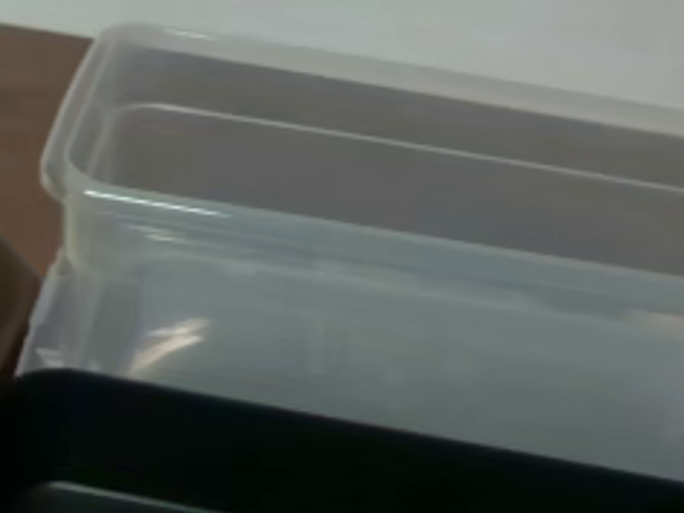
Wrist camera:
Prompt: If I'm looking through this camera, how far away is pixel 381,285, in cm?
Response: approx. 28.5 centimetres

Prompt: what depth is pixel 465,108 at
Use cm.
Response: approx. 39.3 centimetres

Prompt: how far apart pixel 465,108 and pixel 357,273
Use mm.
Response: approx. 138 millimetres

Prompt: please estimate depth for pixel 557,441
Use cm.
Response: approx. 33.4 centimetres

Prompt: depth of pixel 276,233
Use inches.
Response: approx. 10.6 inches

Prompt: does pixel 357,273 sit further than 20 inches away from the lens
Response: nope

